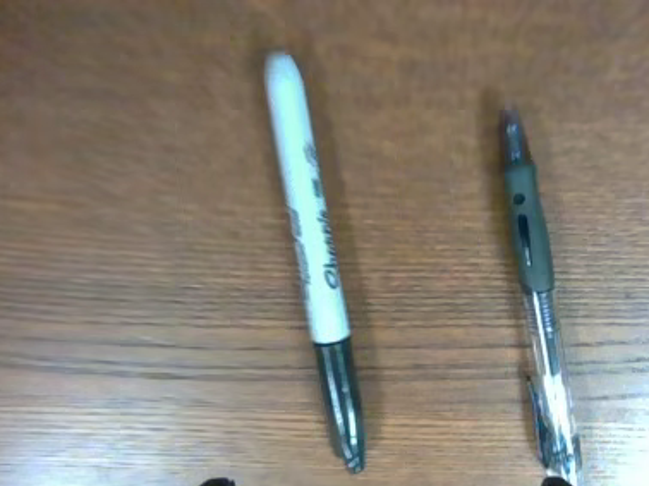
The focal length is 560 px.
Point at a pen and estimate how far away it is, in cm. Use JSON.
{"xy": [297, 155], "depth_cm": 16.5}
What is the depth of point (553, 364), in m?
0.19
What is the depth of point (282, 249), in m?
0.18
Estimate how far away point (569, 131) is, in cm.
17.3
